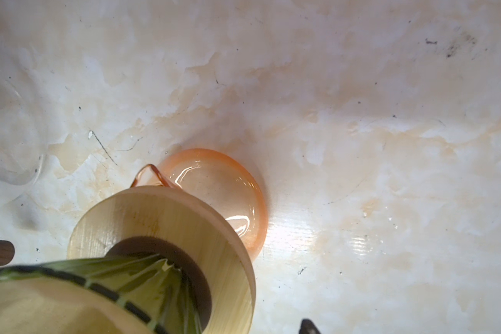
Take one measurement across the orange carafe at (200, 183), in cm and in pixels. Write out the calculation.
True size ≈ 10.0 cm
Edges: (162, 160), (267, 224)
Size in pixels = √((267 − 162)² + (224 − 160)²) = 123 px
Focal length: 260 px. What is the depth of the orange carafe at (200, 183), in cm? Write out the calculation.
Distance from the camera = focal length × true size ÷ size in pixels = 260 × 10.0 ÷ 123 = 21.1 cm
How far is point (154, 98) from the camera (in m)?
0.206
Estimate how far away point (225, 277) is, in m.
0.118
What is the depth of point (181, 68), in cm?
19.6
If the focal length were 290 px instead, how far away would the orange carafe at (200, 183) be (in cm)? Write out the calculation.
Distance from the camera = focal length × true size ÷ size in pixels = 290 × 10.0 ÷ 123 = 23.6 cm
